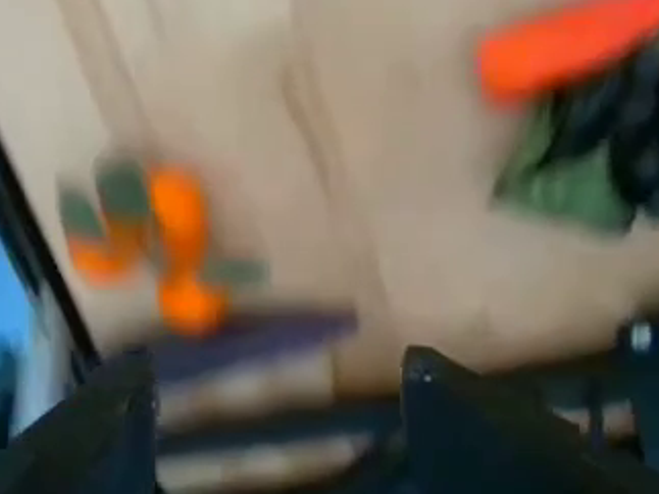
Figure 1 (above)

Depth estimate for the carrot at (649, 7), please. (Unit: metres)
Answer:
About 0.286m.
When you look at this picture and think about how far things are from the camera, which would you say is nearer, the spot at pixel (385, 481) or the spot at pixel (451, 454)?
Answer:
The spot at pixel (451, 454), by the look of it.
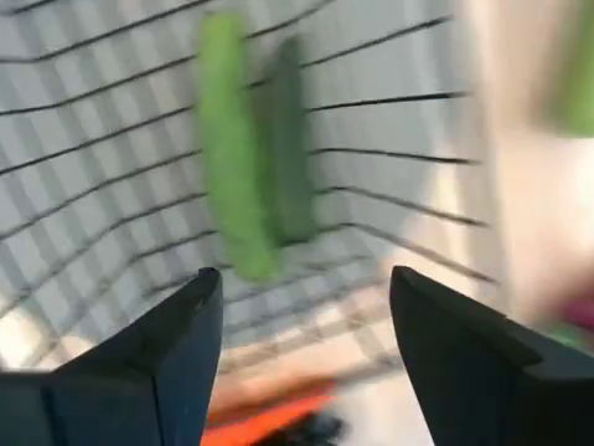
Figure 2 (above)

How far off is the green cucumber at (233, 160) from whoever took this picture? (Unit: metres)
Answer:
The depth is 0.228m.
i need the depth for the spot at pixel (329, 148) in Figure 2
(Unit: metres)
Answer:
It's 0.282m away.
